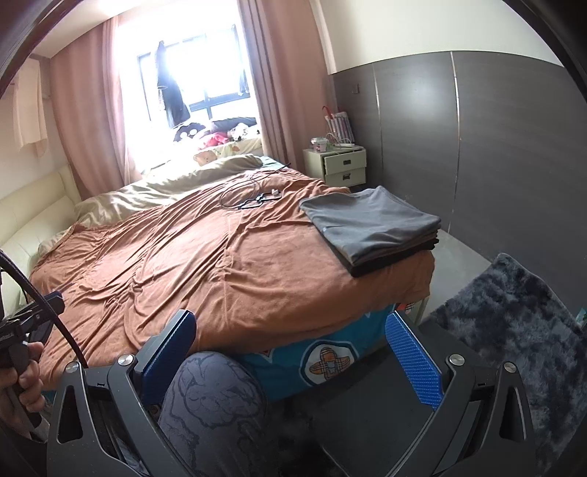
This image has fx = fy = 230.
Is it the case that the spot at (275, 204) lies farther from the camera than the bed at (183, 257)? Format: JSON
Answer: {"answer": true}
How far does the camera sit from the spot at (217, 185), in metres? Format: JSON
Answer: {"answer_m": 1.077}
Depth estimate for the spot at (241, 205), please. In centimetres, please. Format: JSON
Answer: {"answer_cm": 86.9}
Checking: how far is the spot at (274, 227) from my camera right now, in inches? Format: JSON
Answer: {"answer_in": 26.7}
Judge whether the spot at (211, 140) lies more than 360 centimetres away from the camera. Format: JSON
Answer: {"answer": false}
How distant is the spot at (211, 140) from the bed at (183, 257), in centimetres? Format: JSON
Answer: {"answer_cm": 133.7}
